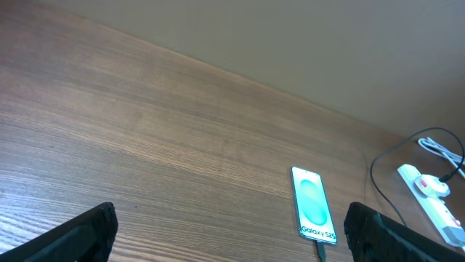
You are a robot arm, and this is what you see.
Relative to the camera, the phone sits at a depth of 38.8 cm.
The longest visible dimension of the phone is 14.1 cm.
